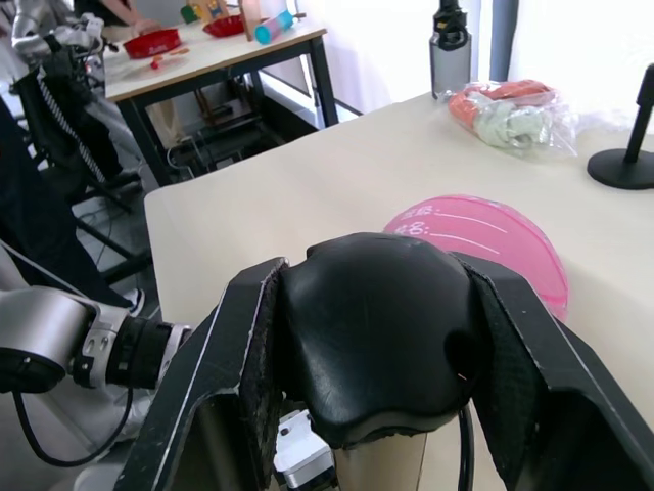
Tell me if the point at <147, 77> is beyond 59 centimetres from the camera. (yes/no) Yes.
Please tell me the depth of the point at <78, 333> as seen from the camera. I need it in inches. 12.9 inches or so.
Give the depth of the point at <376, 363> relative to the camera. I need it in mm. Roughly 66 millimetres from the viewpoint.
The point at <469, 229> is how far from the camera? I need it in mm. 318 millimetres, roughly.
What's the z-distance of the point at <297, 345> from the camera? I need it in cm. 7.2 centimetres or so.
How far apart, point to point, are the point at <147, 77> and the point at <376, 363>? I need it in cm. Estimated: 163.4 centimetres.
